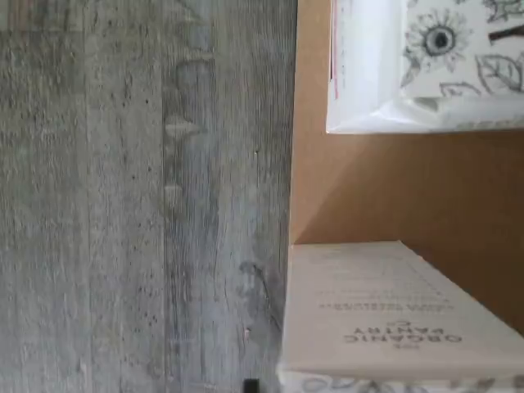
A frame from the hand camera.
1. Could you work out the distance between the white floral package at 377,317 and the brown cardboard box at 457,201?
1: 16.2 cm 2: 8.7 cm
1
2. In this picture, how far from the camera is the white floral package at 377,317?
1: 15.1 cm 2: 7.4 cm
1
